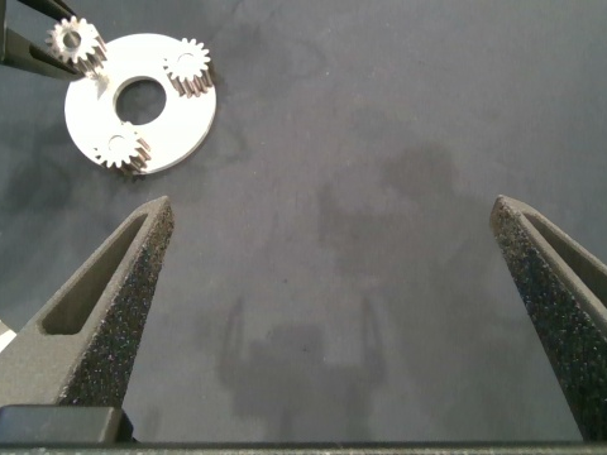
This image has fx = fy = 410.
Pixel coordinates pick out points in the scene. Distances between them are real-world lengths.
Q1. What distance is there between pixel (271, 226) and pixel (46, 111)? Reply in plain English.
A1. Going straight from pixel (271, 226) to pixel (46, 111) covers 239 millimetres.

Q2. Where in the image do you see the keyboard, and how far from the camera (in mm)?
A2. I don't see the keyboard anywhere in the frame.

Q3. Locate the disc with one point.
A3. (181, 127)

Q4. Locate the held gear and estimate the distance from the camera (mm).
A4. (75, 41), 317 millimetres

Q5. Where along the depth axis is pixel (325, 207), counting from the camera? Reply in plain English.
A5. In this image, the depth of pixel (325, 207) is roughly 359 millimetres.

